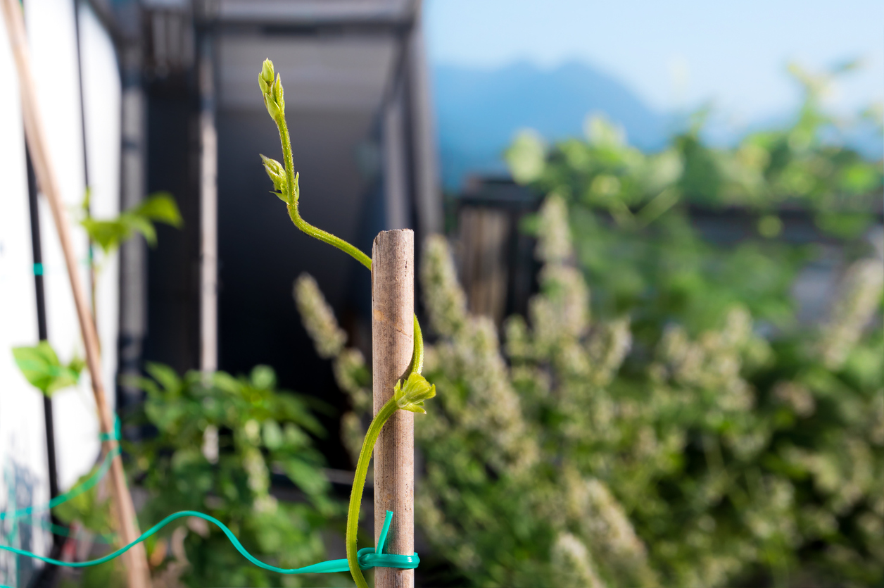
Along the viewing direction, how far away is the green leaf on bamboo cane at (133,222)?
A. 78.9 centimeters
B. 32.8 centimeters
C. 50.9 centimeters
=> B.
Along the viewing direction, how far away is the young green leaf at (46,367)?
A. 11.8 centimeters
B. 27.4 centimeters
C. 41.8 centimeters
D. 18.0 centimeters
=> B.
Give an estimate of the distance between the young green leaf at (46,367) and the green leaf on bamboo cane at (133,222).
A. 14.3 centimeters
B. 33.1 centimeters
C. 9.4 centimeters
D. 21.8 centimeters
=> C.
